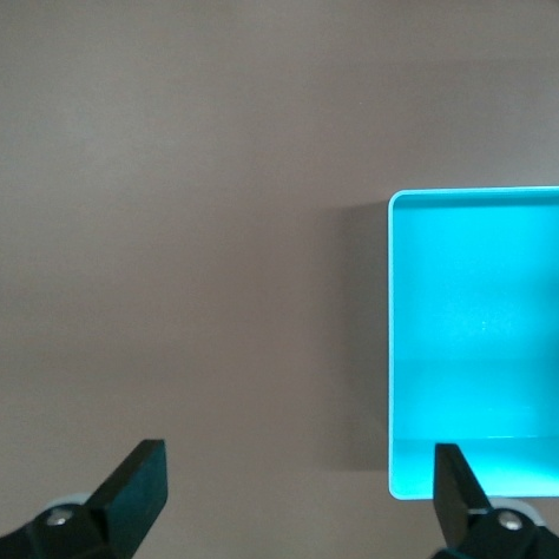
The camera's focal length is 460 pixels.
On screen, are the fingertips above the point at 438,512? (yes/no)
Yes.
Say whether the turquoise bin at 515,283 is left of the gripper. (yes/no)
no
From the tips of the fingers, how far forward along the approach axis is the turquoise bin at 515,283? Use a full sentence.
The along-axis distance from the fingertips to the turquoise bin at 515,283 works out to 0.367 m.
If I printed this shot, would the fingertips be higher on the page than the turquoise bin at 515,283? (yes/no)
No.
